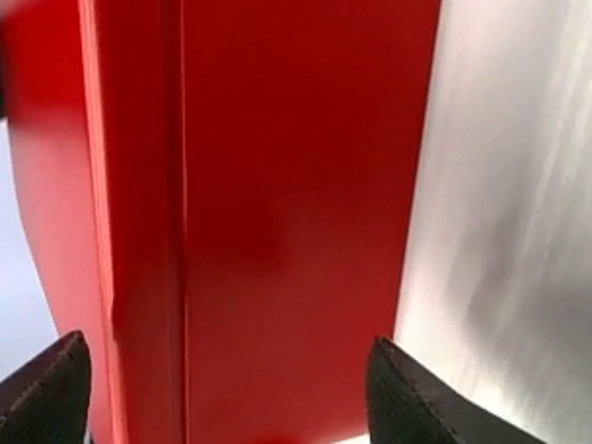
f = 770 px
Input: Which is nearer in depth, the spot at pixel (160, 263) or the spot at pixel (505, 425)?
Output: the spot at pixel (505, 425)
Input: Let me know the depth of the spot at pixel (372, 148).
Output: about 15.3 centimeters
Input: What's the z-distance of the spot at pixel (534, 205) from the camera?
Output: about 13.1 centimeters
